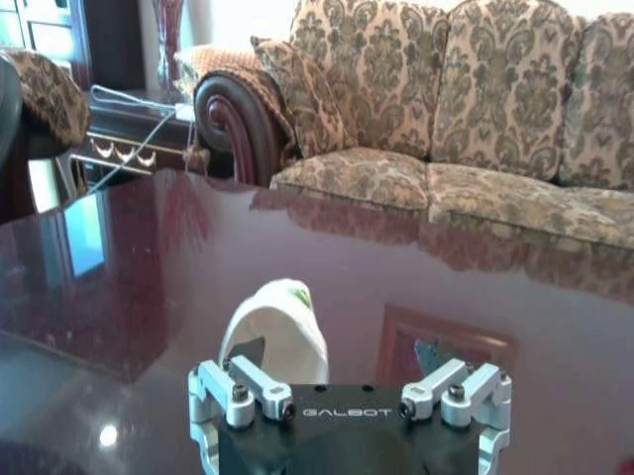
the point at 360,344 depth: 0.4m
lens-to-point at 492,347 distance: 0.4m
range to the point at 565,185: 1.4m
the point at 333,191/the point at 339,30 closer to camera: The point at 333,191
